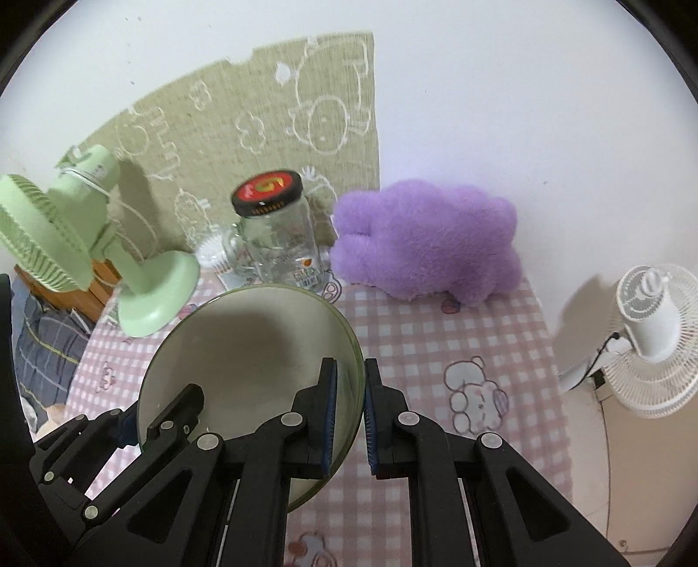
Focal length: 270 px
Operator: Which lies at the greater depth: the spot at [516, 391] or the spot at [507, 268]?
Robot: spot at [507, 268]
Operator: Measure how far the spot at [411, 204] and the spot at [516, 391] are from each other. Give it in cm. Roughly is fine. Leave out the unit.
Robot: 22
Operator: For this image, determine the depth of the spot at [268, 111]. Give it in cm. Roughly is fine. Leave out the unit.
Robot: 23
Operator: Estimate the distance from the camera to the spot at [411, 204]. Give it in cm. Roughly is fine. Leave out the unit.
Robot: 26
Operator: Calculate the distance from the spot at [268, 111] to the spot at [269, 94]. Give it in cm. Roughly is fine. Leave out the unit.
Robot: 2
Operator: Tell me how far into the scene the spot at [445, 197] sits, measured from the camera. Give it in cm. Roughly is fine. Leave out the unit.
Robot: 25
